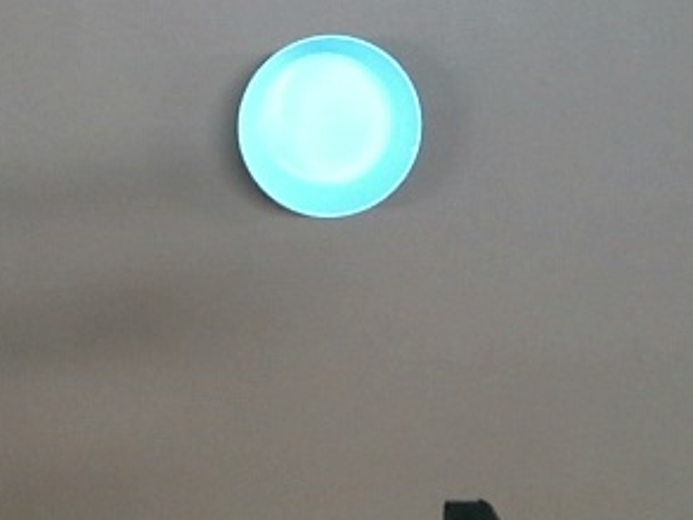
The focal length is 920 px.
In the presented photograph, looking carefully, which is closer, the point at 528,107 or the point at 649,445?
the point at 528,107

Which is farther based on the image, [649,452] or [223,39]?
[649,452]

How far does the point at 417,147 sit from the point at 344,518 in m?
0.288

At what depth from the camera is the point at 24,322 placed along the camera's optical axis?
65.4cm

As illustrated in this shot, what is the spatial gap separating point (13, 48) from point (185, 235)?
178 millimetres

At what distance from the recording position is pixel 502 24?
0.629m

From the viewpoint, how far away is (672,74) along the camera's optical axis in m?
0.648

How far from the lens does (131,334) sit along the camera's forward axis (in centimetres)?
66.4

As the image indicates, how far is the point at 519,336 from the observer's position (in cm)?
69.0

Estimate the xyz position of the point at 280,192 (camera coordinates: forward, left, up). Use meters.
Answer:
(0.622, 0.046, 0.046)

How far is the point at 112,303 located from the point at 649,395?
39.9 cm

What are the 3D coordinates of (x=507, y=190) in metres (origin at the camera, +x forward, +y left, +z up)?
(0.660, -0.111, 0.050)

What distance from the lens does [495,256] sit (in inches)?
26.45

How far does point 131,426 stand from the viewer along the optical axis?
68.3 centimetres

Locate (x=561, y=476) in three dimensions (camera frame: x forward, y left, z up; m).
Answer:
(0.721, -0.158, -0.160)

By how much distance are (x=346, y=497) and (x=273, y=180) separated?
0.836 feet

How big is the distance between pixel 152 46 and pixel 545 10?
0.881 ft

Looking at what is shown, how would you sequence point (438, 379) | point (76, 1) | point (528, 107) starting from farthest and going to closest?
point (438, 379), point (528, 107), point (76, 1)

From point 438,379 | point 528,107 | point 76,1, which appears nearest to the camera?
point 76,1

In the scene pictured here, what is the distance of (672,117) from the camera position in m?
0.656

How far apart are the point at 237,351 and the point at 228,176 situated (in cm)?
13.0

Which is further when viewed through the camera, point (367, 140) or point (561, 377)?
point (561, 377)

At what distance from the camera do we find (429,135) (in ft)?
2.115
